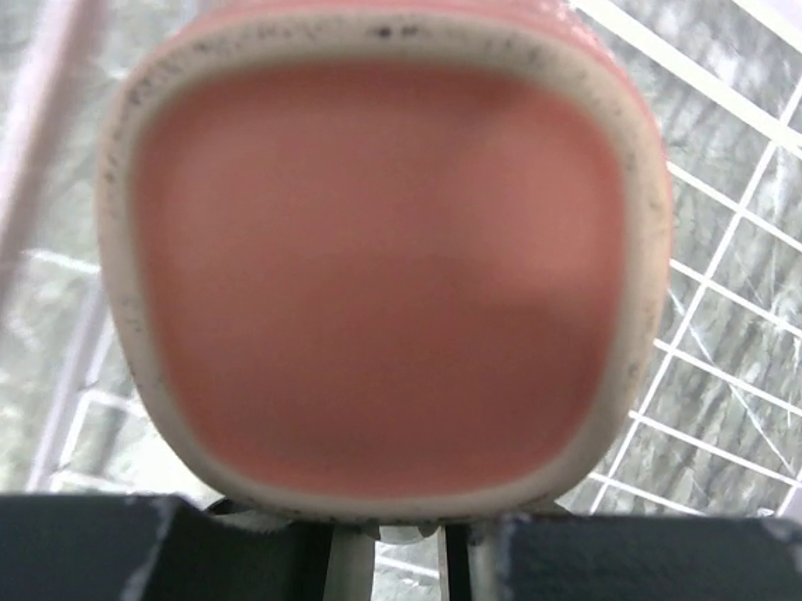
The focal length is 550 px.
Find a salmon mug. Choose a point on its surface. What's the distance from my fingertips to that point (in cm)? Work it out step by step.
Where the fingertips would meet: at (411, 407), depth ≈ 14.9 cm
Salmon mug: at (384, 214), depth ≈ 6.4 cm
Ahead = object depth - fingertip depth = 6.4 - 14.9 = -8.5 cm
Right of the fingertips ≈ 0.0 cm
Down from the fingertips ≈ -3.2 cm
Straight-line distance = sqrt(ahead^2 + right^2 + down^2) = sqrt((-8.5)^2 + 0.0^2 + (-3.2)^2) = 9.1 cm
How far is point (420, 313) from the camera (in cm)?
6.8
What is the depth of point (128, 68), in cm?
17.6
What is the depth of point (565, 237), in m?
0.065
